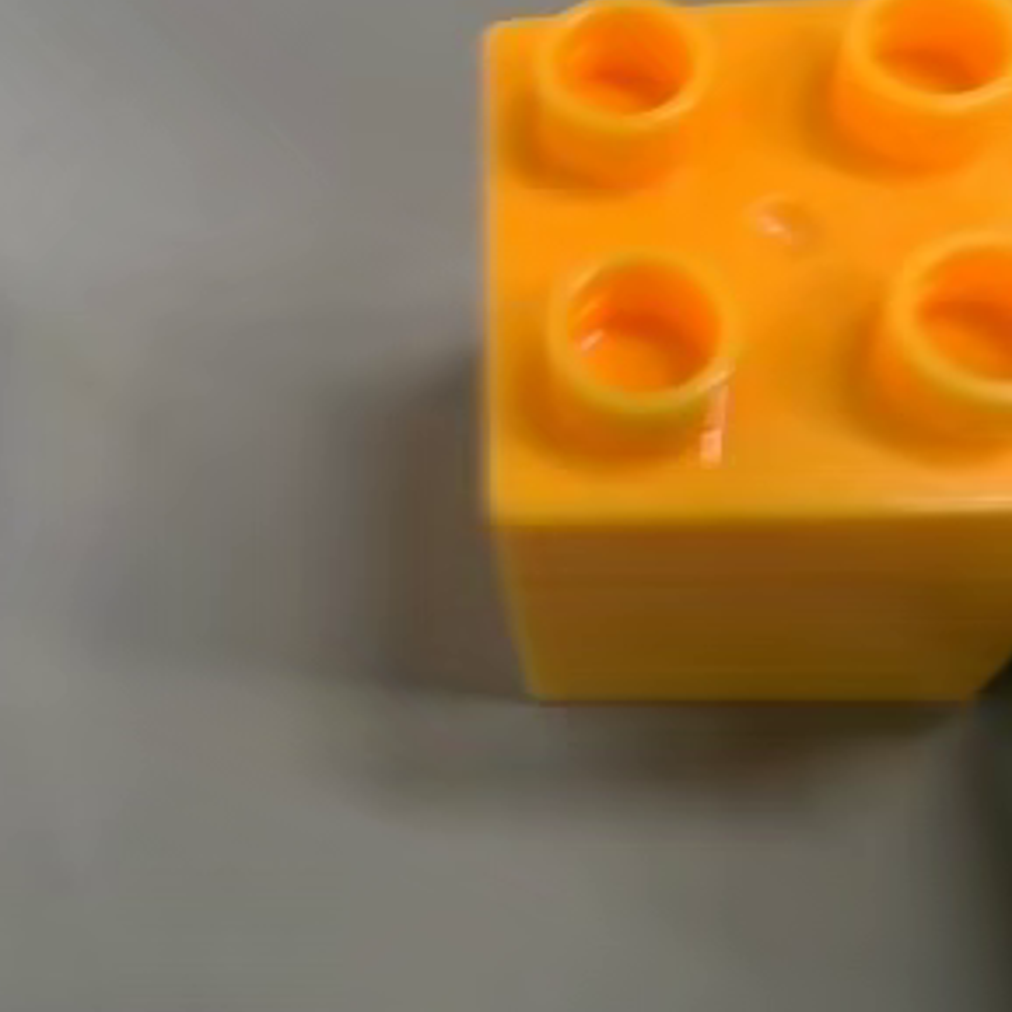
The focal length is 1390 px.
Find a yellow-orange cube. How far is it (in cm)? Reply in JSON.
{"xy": [821, 428], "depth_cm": 7.1}
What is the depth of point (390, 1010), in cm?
8.9
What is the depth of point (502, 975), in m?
0.089
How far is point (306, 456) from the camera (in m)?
0.108
